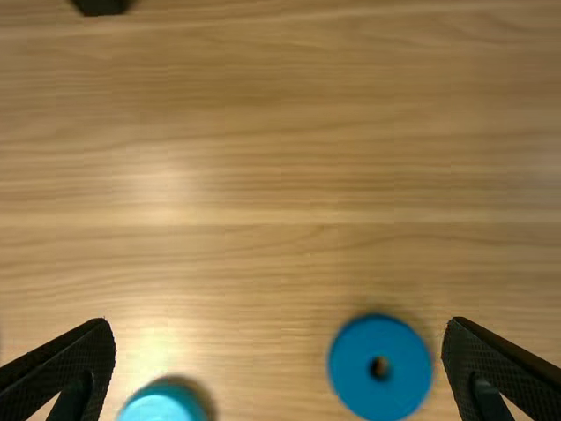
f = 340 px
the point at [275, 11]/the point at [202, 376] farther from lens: The point at [275, 11].
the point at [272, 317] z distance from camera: 24.7cm.
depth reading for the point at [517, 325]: 23.3cm.
